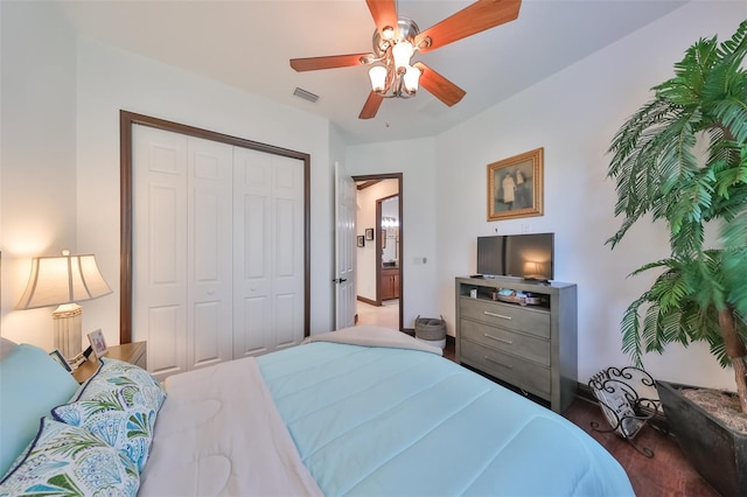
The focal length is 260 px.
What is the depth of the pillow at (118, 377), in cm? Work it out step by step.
Edge pixels: (76, 392), (165, 394)
Physical size ≈ 33.7 cm
Size in pixels = √((165 - 76)² + (394 - 392)²) = 89 px
Distance from the camera = focal length · physical size / size in pixels = 260 · 33.7 / 89 = 98.4 cm
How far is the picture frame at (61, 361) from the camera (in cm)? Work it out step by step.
Edge pixels: (51, 351), (72, 371)
Physical size ≈ 12.7 cm
Size in pixels = √((72 - 51)² + (371 - 351)²) = 29 px
Distance from the camera = focal length · physical size / size in pixels = 260 · 12.7 / 29 = 113.9 cm
